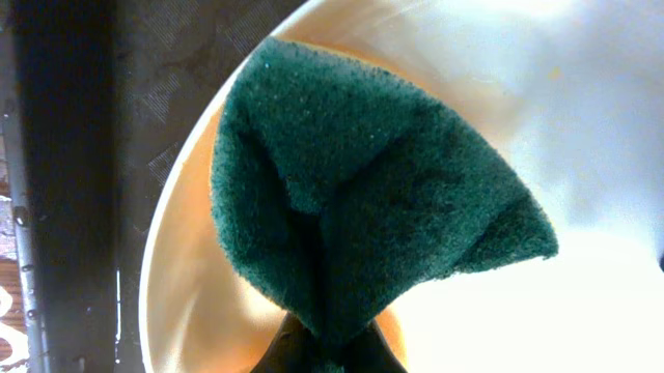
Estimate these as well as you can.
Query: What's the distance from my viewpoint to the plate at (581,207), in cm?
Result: The distance between the camera and the plate at (581,207) comes out to 11.1 cm.
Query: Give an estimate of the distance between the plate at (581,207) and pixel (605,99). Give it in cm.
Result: distance from the plate at (581,207) to pixel (605,99) is roughly 3.5 cm
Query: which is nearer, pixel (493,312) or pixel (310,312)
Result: Pixel (493,312) and pixel (310,312) differ in depth, and the closer of them is pixel (310,312).
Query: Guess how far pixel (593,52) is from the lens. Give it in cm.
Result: The photo places pixel (593,52) at a depth of 9.4 cm.
